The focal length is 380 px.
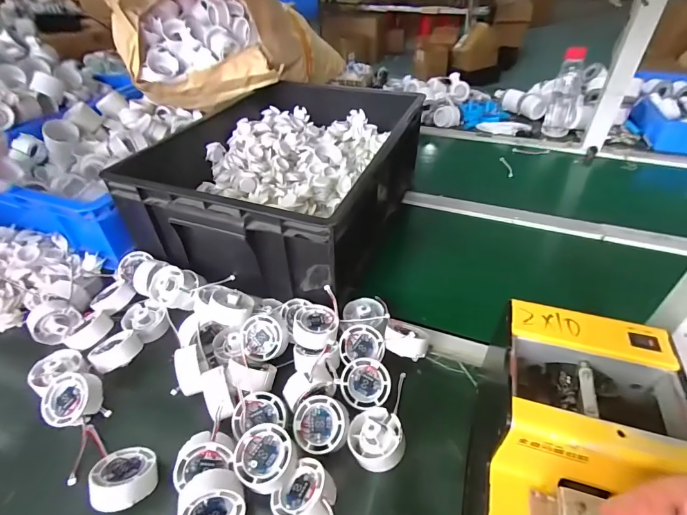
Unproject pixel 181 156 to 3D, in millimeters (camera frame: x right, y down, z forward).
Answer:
(-260, -162, 606)

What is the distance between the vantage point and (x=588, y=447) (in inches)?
9.88

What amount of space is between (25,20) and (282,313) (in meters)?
1.669

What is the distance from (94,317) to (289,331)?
26.5 centimetres

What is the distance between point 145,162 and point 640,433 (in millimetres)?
610

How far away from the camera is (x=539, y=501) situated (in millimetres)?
277

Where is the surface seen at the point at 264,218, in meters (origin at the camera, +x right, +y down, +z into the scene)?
(-0.093, -0.046, 0.449)

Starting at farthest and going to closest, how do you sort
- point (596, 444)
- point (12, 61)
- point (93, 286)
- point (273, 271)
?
point (12, 61), point (93, 286), point (273, 271), point (596, 444)

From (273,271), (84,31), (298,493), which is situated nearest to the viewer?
(298,493)

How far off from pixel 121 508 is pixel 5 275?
1.349 feet

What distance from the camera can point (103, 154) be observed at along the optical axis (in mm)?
711

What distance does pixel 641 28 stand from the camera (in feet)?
2.373

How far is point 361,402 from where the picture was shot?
16.06 inches

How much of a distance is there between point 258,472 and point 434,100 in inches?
38.36

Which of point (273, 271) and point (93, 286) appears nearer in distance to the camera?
point (273, 271)

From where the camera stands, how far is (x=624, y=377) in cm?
31.0

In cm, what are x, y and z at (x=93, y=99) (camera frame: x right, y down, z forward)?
(-57.3, -36.1, 86.6)

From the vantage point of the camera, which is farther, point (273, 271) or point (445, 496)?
point (273, 271)

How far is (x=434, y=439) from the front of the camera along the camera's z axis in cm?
38.4

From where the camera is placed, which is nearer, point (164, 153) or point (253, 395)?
point (253, 395)

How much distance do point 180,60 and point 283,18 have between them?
25.6 cm

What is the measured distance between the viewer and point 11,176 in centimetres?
56.0

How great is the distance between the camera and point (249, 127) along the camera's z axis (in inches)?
27.93
